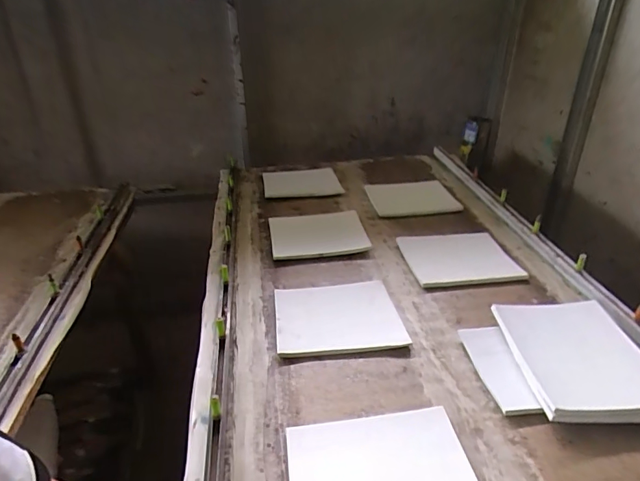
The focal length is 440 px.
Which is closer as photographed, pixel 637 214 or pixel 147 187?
pixel 637 214

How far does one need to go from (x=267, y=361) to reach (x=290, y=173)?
794mm

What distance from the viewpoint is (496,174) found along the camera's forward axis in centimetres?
174.3

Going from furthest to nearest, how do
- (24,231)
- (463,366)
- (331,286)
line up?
1. (24,231)
2. (331,286)
3. (463,366)

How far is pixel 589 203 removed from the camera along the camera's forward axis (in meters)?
1.382

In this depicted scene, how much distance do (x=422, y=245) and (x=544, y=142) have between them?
0.752 metres

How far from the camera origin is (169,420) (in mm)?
1321

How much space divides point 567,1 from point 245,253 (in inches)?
46.23

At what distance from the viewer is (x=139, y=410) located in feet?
4.287

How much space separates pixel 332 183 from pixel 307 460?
2.979ft

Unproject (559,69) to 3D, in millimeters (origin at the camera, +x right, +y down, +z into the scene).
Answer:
(766, -548, 1417)

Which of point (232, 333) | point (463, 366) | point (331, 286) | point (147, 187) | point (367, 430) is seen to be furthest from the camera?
point (147, 187)

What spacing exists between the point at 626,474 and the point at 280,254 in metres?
0.769

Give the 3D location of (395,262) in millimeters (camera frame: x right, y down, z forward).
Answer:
(190, 56, 1109)

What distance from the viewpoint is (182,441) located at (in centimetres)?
129.7

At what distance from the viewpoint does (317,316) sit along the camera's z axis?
0.927 m

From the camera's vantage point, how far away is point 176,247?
180.4 centimetres

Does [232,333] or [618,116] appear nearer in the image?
[232,333]

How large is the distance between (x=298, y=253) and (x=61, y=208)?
773 mm

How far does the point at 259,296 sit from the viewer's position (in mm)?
992

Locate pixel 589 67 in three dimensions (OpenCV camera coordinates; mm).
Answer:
(793, -510, 1305)

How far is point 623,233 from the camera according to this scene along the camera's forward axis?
4.159 ft

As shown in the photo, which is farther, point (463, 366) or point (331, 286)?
point (331, 286)
